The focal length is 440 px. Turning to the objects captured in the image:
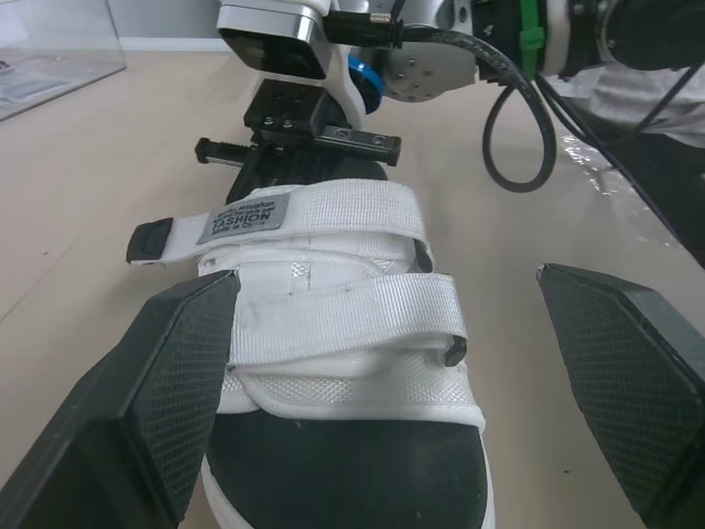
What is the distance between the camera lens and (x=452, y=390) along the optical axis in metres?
0.133

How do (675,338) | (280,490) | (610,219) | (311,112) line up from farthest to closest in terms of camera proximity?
(610,219) → (311,112) → (280,490) → (675,338)

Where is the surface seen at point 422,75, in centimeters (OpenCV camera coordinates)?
(4.1, -11.3, 25.7)

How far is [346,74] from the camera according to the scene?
0.208 m

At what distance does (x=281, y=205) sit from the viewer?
0.162m

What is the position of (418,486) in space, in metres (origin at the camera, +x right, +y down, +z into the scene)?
(0.017, 0.060, 0.117)

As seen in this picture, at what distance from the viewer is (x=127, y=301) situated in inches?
8.76

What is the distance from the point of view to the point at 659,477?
6.1 cm

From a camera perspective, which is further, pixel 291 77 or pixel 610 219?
pixel 610 219

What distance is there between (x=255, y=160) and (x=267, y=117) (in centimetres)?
2.3

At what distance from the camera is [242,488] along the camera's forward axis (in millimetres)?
116

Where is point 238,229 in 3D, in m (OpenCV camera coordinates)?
(-0.043, -0.013, 0.159)

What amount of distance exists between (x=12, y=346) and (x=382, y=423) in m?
0.184

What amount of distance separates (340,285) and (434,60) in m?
0.169

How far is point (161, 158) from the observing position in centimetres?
35.9

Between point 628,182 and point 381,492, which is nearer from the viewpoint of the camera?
point 381,492

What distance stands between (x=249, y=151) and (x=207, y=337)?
158mm

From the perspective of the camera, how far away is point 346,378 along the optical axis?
0.127 m

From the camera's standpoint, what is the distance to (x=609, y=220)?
30.0cm

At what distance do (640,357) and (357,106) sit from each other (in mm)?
196

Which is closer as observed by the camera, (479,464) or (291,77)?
(479,464)

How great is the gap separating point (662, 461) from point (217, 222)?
0.154 m

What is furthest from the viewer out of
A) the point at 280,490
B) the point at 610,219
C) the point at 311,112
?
the point at 610,219
